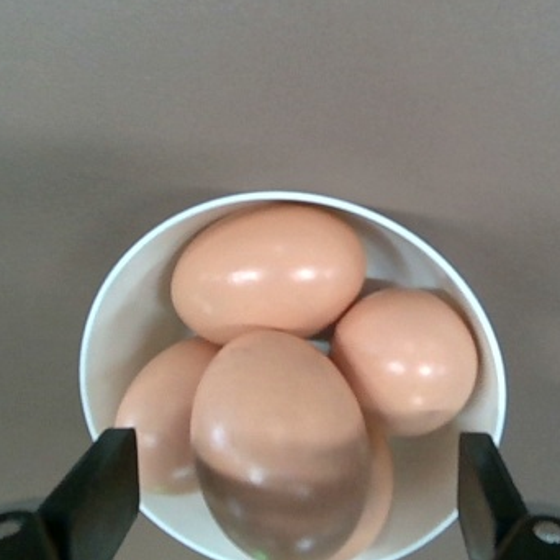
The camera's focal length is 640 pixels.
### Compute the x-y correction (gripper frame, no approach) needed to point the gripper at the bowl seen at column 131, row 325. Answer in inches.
To line the gripper up with the bowl seen at column 131, row 325 in its own frame, it should move 2.1 inches to the left and 1.0 inches up.

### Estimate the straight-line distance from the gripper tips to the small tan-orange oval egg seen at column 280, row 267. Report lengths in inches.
Measured at the fingertips, my distance to the small tan-orange oval egg seen at column 280, row 267 is 1.9 inches.

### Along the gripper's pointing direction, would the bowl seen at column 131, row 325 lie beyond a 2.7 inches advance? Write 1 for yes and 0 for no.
0

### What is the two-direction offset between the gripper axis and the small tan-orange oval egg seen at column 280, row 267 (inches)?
Aligning the claw with the small tan-orange oval egg seen at column 280, row 267 in the gripper's own frame takes 0.3 inches to the left and 1.8 inches up.

